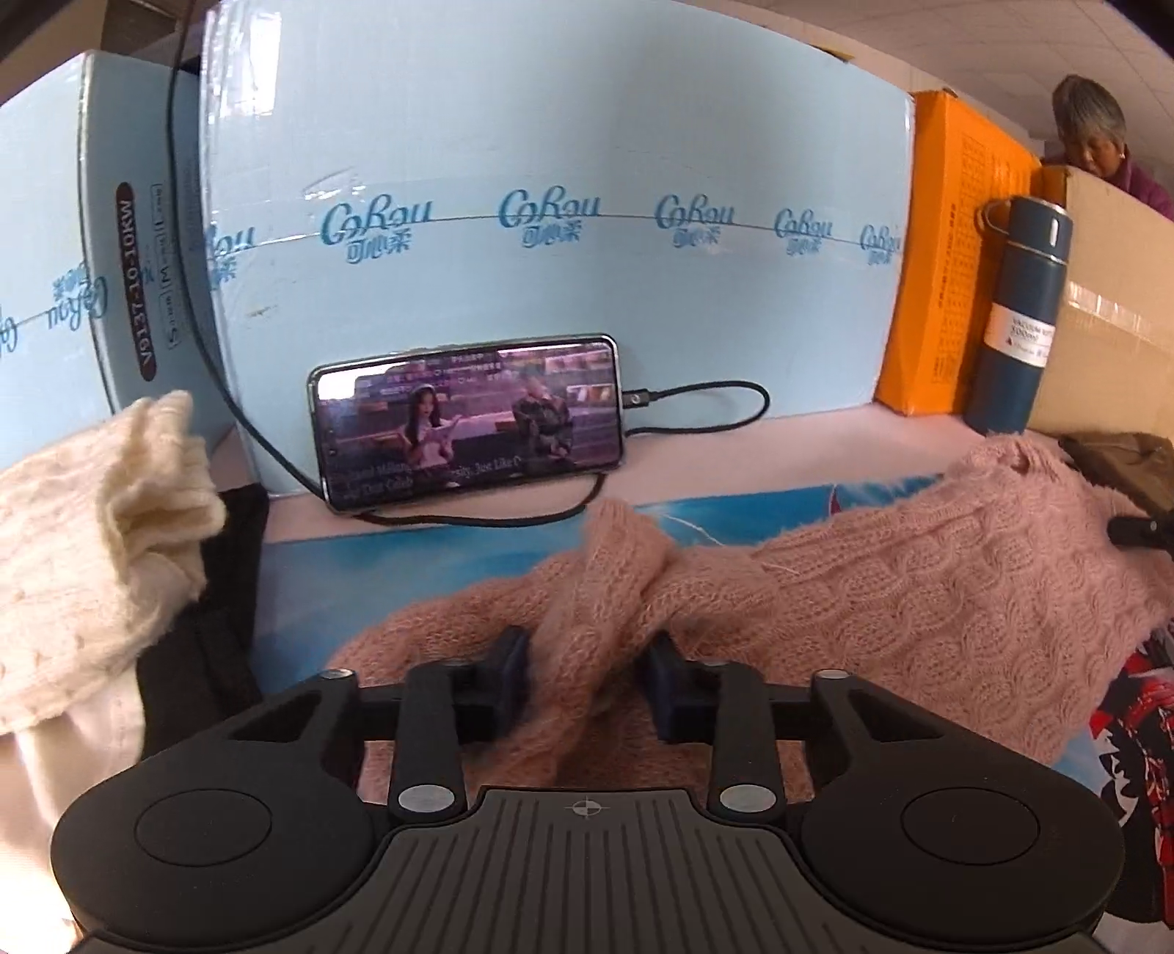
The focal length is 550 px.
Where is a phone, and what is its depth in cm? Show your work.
Location: (413, 425)
Edge pixels: (458, 347), (480, 488)
Size in the image = √((480 - 458)² + (488 - 347)²) = 143 px
Real size ≈ 7.2 cm
Distance from the camera = focal length × real size / size in the image = 550 × 7.2 / 143 = 27.7 cm
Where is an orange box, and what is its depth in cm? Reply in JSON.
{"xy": [968, 164], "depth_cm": 30.1}
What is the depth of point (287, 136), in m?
0.18
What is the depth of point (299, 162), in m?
0.19
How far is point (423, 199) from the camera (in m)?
0.22
